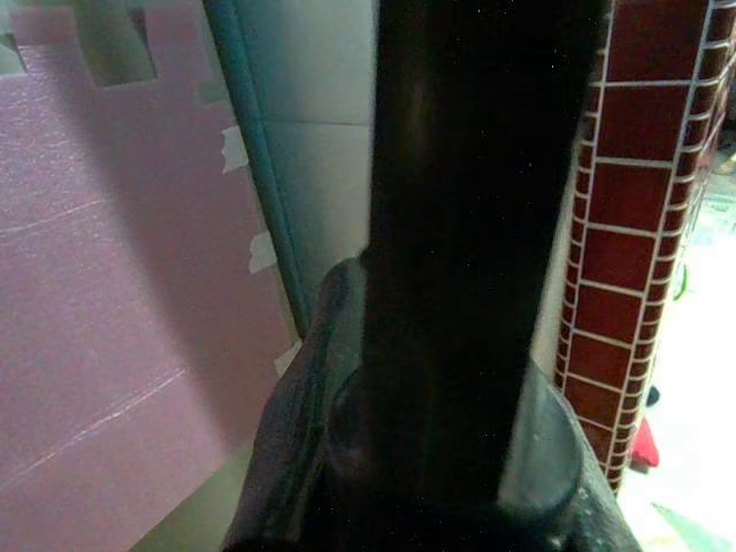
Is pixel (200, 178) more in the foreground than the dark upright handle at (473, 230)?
no
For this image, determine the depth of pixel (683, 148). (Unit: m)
0.292 m
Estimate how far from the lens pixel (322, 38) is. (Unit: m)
0.446 m
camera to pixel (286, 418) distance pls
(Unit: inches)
2.5 in
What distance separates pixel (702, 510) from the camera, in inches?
32.0 in
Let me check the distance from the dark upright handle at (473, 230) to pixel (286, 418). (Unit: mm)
36 mm
